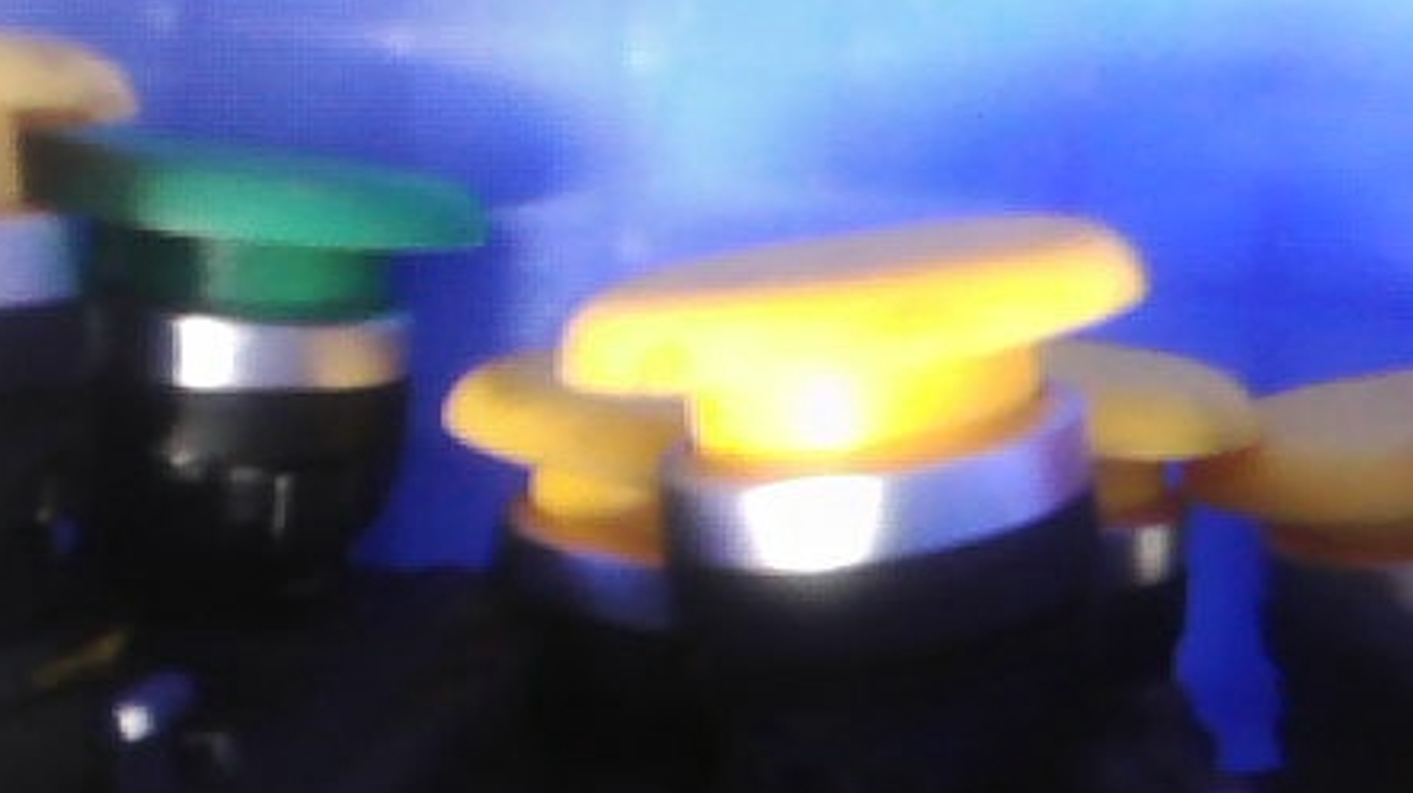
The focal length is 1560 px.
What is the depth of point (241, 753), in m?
0.09
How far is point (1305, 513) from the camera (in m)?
0.13
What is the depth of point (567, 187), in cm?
15.7
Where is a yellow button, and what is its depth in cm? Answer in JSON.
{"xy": [883, 343], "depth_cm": 9.2}
